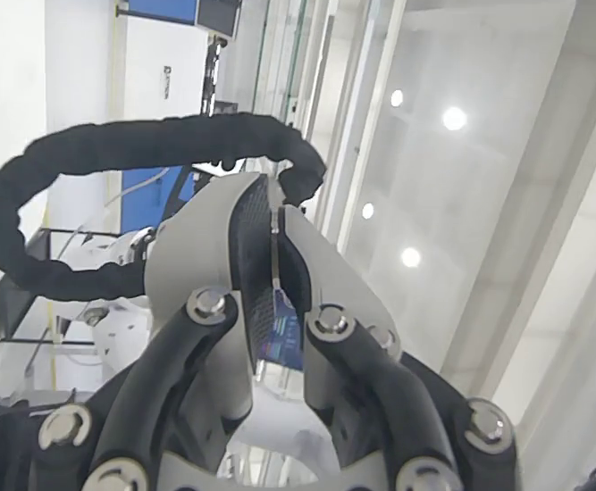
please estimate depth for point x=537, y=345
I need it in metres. 5.841 metres
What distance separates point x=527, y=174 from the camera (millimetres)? 5857 millimetres
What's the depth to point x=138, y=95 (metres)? 4.118 metres
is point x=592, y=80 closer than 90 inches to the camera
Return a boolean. false
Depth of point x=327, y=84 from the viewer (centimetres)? 655.7 centimetres
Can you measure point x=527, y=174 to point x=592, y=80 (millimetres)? 1393 millimetres
